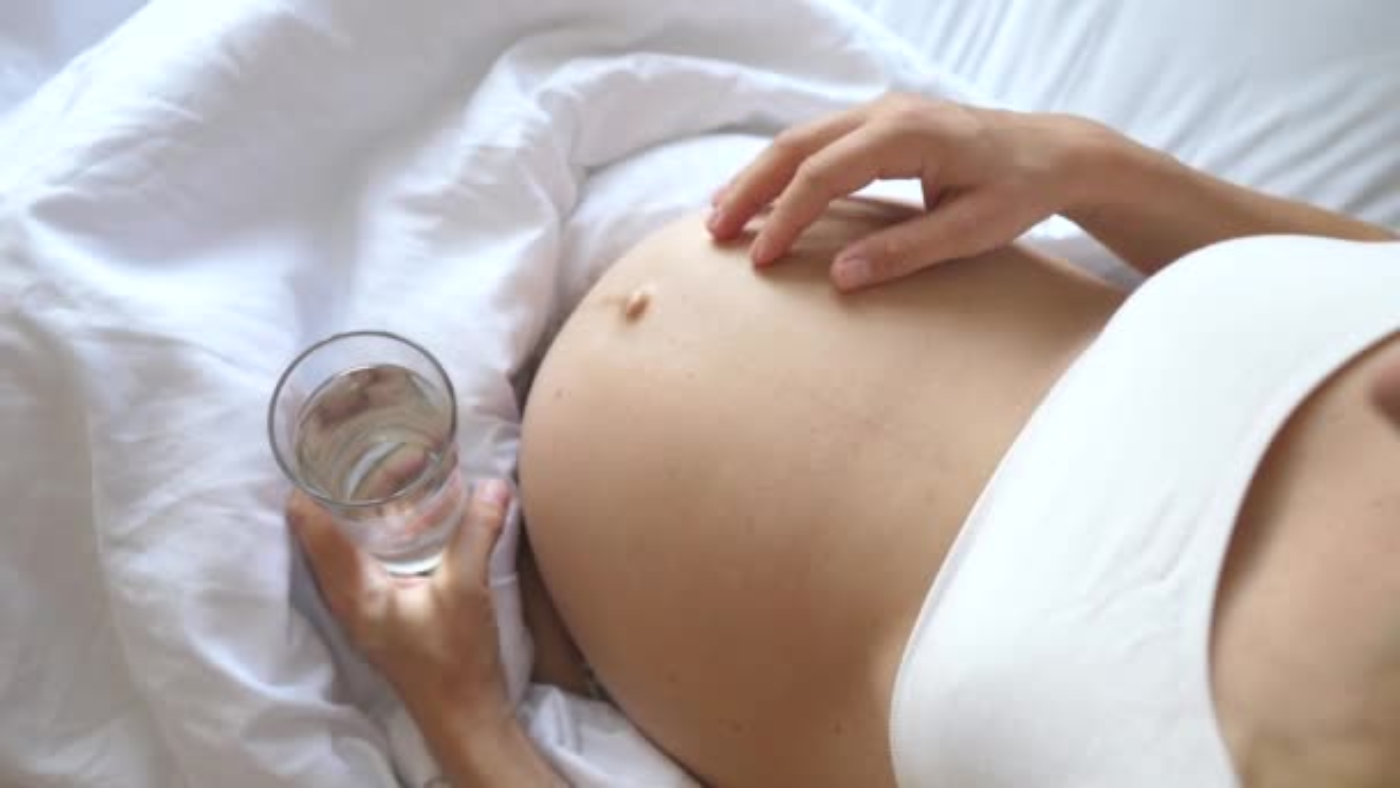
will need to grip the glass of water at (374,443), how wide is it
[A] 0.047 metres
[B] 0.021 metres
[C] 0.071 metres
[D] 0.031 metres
C
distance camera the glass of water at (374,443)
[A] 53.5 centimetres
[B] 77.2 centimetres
A
